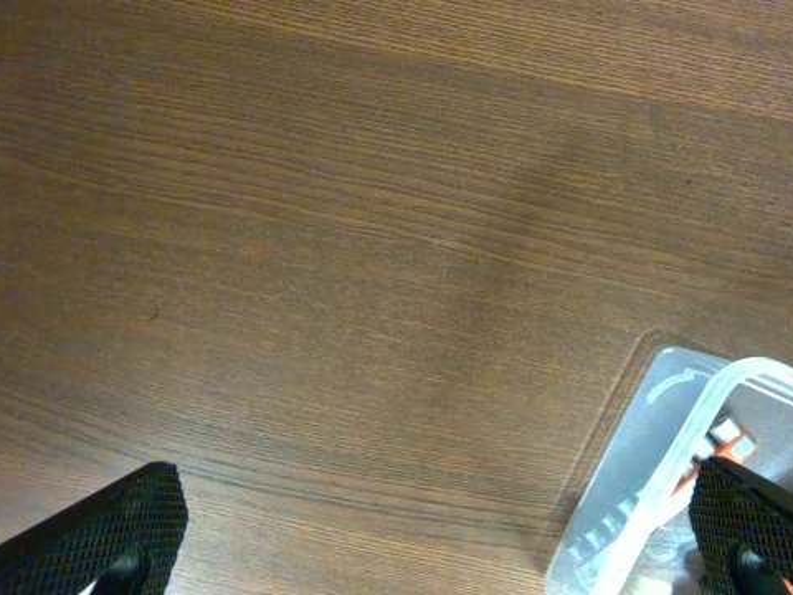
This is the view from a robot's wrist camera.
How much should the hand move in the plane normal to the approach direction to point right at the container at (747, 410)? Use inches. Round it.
right: 7 / down: 5
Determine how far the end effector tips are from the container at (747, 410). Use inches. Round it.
11
